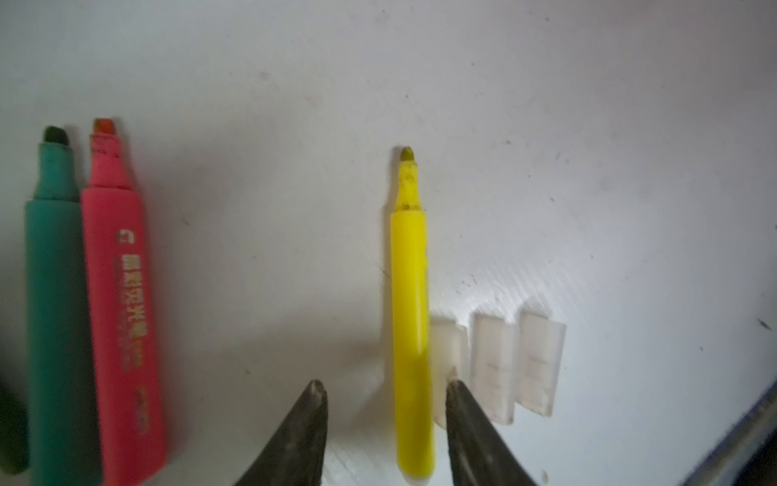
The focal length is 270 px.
Input: Relative to the gripper's current aim, how far over and up or down is the sage-green pen at (x=77, y=454) in cm? Answer in a sentence.
Output: You point straight at the sage-green pen at (x=77, y=454) after moving 10.3 cm to the left and 1.1 cm down.
Input: After going 1.9 cm forward, am I still short of the bare-tipped yellow plastic highlighter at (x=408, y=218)? Answer yes or no.
Output: Yes.
Input: Is the bare-tipped yellow plastic highlighter on the gripper's line, within 2 cm? Answer yes or no.
Output: No.
